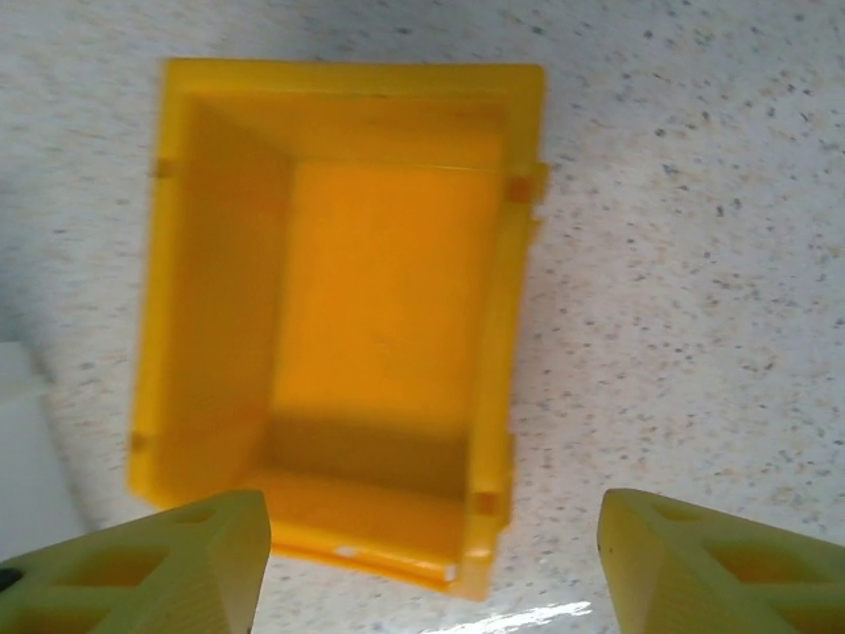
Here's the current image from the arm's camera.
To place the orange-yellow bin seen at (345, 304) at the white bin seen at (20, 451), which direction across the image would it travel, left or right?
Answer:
left
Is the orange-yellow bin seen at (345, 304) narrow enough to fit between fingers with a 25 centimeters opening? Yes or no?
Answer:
yes
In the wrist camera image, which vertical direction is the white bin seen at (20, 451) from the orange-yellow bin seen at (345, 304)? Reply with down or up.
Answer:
down
